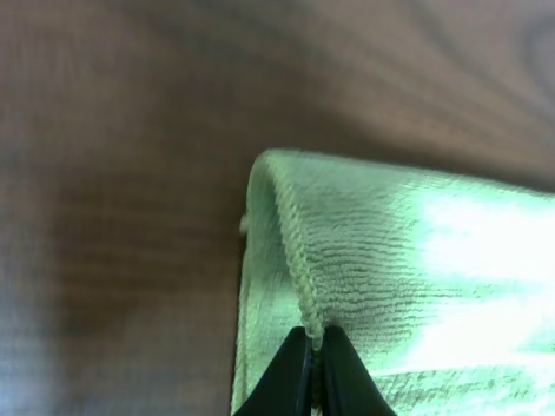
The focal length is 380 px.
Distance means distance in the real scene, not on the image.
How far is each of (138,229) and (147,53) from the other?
5.4cm

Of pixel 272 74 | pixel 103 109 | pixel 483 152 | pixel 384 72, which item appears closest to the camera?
pixel 103 109

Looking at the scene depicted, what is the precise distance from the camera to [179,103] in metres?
0.126

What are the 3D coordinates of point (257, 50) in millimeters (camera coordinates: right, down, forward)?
(-7, -56, 137)

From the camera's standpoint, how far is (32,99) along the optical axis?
0.111 m

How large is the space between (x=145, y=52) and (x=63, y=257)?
0.066 meters

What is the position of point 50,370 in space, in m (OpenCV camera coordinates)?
(-0.062, 0.045, 0.111)

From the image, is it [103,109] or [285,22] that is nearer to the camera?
[103,109]

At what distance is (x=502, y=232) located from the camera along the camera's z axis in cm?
18.8

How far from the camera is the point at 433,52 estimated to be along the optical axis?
171mm

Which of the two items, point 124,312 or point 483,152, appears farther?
point 483,152

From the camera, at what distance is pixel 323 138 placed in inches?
5.78

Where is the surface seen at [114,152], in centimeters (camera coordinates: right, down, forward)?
(-4.8, -1.6, 11.9)

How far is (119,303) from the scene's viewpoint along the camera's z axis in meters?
0.118

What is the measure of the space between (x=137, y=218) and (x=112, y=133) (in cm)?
2.6

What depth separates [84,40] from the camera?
0.116m

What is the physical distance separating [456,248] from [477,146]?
2.06 inches

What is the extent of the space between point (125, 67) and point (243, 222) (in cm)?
6.0

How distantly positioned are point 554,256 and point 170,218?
0.210 metres

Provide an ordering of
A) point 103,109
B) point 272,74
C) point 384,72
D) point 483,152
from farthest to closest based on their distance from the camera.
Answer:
point 483,152 > point 384,72 > point 272,74 > point 103,109

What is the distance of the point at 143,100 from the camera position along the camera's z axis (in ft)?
0.400

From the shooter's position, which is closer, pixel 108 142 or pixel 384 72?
pixel 108 142

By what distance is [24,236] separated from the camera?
11.0 centimetres
